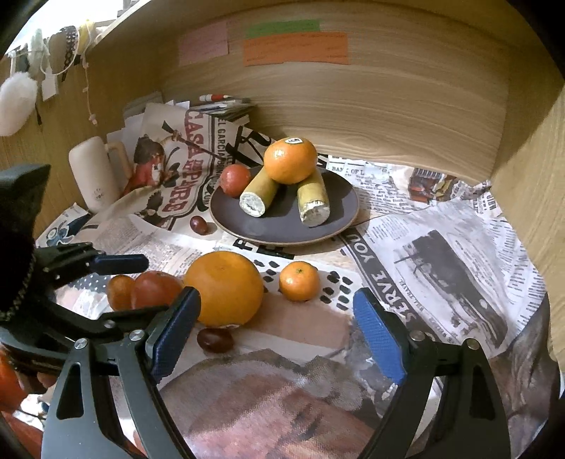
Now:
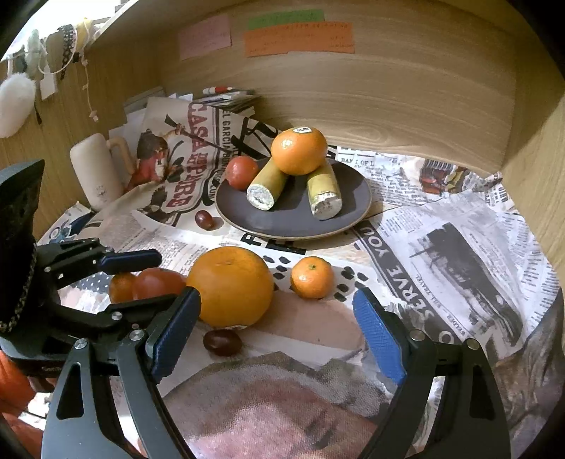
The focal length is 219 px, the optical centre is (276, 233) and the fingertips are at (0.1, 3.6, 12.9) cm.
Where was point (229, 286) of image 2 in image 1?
[224, 287]
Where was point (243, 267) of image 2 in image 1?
[236, 270]
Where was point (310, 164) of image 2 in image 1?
[300, 174]
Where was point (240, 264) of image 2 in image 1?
[233, 268]
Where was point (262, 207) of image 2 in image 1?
[254, 214]
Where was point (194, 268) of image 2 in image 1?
[190, 271]
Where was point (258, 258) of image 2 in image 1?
[249, 262]
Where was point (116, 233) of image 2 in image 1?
[114, 235]
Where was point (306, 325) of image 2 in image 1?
[293, 324]
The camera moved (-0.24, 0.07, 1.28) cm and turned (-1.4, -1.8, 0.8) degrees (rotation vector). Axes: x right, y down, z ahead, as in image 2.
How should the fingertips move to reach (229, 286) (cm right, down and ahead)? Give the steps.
In image 1: (224, 287)
Lens distortion: small
Without the rotation = (224, 287) rotated by (1.4, 1.8, -0.8) degrees = (232, 282)
Parallax in y = 282 − 286 = -4 px, too small to triangulate
Depth by eye ≈ 13.0 cm
Right of the camera = (x − centre x) × depth ÷ focal length = (229 − 276) × 13.0 ÷ 219 = -2.8 cm
Down from the camera = (y − centre y) × depth ÷ focal length = (286 − 233) × 13.0 ÷ 219 = 3.1 cm
Offset = (right, down, depth) − fingertips = (-2.8, 3.1, 13.0) − (0.1, 3.6, 12.9) = (-2.9, -0.5, 0.1) cm
Between the fingers? maybe
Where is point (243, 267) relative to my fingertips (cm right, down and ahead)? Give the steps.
In image 1: (236, 270)
Lens distortion: small
Without the rotation = (236, 270) rotated by (1.4, 1.8, -0.8) degrees = (244, 265)
Parallax in y = 265 − 267 = -2 px, too small to triangulate
Depth by eye ≈ 14.2 cm
Right of the camera = (x − centre x) × depth ÷ focal length = (243 − 276) × 14.2 ÷ 219 = -2.1 cm
Down from the camera = (y − centre y) × depth ÷ focal length = (267 − 233) × 14.2 ÷ 219 = 2.2 cm
Offset = (right, down, depth) − fingertips = (-2.1, 2.2, 14.2) − (0.1, 3.6, 12.9) = (-2.2, -1.4, 1.3) cm
Between the fingers? no
